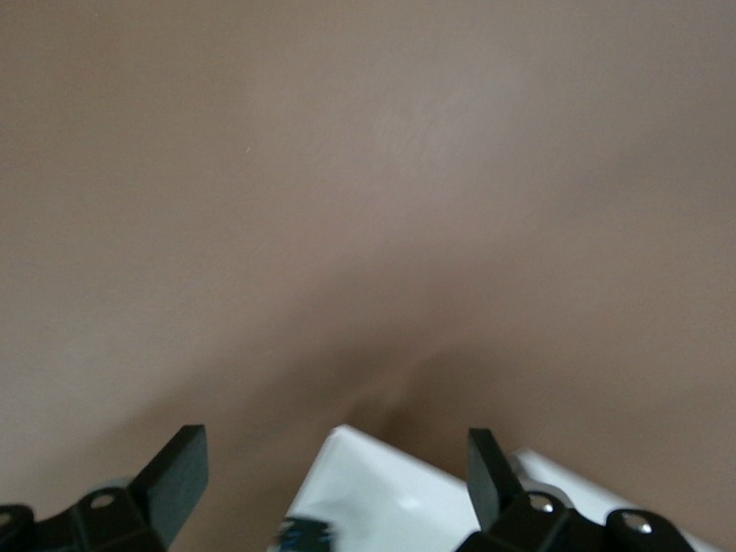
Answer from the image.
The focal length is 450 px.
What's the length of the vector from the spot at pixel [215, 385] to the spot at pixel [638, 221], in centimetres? 37.1
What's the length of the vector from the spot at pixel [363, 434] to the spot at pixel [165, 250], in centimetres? 22.8
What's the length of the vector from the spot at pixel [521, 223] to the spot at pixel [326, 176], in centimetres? 15.8
